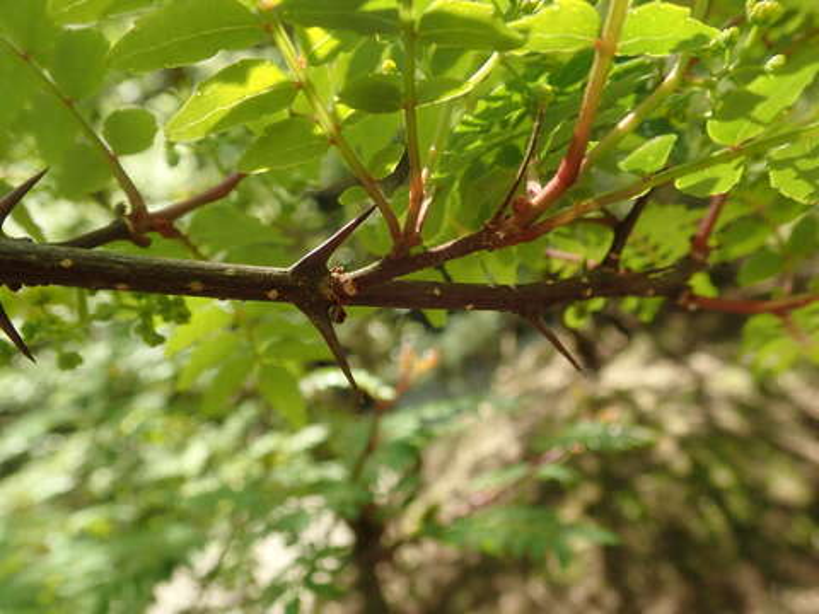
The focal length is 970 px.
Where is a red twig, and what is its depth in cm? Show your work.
Pixel: (707, 229)
Edge pixels: (697, 260), (720, 195)
Apparent size = √((720 − 697)² + (260 − 195)²) = 69 px
True size ≈ 1.2 cm
Depth = focal length × true size / apparent size = 970 × 1.2 / 69 = 16.9 cm
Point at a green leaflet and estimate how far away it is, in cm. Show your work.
Pixel: (232, 99)
Edge pixels: (166, 130), (285, 75)
Apparent size = √((285 − 166)² + (130 − 75)²) = 131 px
True size ≈ 1.6 cm
Depth = focal length × true size / apparent size = 970 × 1.6 / 131 = 11.8 cm
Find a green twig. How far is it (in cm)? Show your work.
Pixel: (331, 125)
Edge pixels: (263, 5), (400, 244)
Apparent size = √((400 − 263)² + (244 − 5)²) = 275 px
True size ≈ 3.5 cm
Depth = focal length × true size / apparent size = 970 × 3.5 / 275 = 12.3 cm
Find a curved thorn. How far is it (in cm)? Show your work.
Pixel: (330, 340)
Edge pixels: (311, 307), (360, 393)
Apparent size = √((360 − 311)² + (393 − 307)²) = 99 px
True size ≈ 1.3 cm
Depth = focal length × true size / apparent size = 970 × 1.3 / 99 = 12.7 cm
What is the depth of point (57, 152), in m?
0.158
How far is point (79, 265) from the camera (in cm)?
11.9
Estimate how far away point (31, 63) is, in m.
0.148
